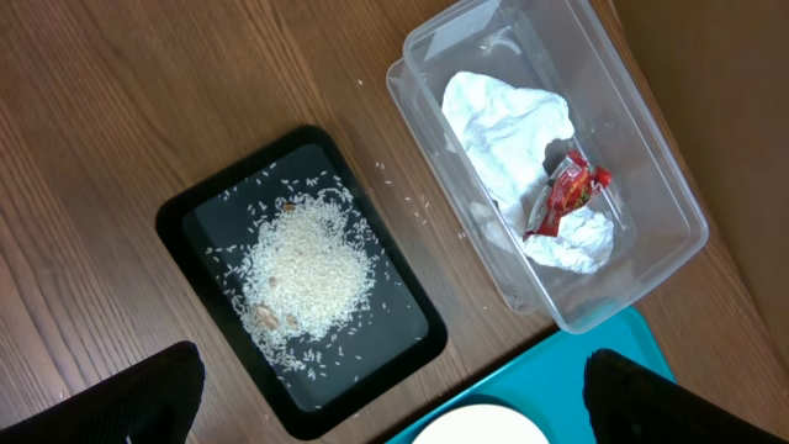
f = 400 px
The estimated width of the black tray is 0.200 m.
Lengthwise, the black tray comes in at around 0.289 m.
